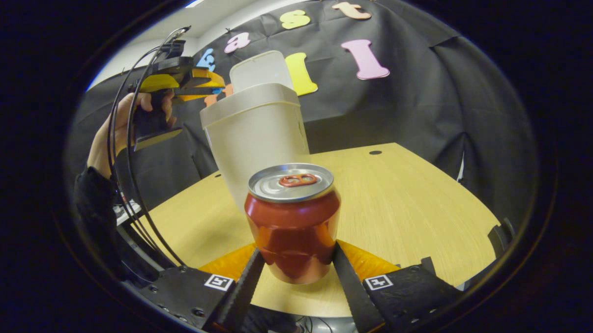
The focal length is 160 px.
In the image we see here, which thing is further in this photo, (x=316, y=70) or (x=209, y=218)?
(x=316, y=70)

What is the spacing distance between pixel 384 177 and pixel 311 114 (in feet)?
1.710

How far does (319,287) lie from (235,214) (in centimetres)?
31.1

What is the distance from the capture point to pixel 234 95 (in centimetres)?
26.2

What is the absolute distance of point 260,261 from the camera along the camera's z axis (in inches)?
4.25

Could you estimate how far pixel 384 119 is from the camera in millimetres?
622

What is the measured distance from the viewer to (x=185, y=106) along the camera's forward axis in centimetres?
101.1

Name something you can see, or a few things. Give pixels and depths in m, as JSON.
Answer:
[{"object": "bin", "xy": [254, 134], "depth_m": 0.285}, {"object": "red pop can", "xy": [293, 220], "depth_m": 0.080}, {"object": "wooden table", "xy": [401, 208], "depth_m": 0.232}]

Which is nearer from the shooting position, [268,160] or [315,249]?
[315,249]

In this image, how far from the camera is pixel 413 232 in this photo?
0.549 ft

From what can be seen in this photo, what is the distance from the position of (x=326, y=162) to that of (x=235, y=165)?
1.297 feet

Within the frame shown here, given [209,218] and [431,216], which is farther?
[209,218]

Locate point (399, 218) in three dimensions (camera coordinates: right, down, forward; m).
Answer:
(0.174, 0.098, 0.210)

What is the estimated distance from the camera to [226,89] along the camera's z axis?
0.882 metres

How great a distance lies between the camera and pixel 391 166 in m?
0.429

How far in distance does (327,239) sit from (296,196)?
0.045m

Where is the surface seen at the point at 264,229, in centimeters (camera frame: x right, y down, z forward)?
(-1.9, 4.2, 8.4)

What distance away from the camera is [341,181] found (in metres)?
0.424
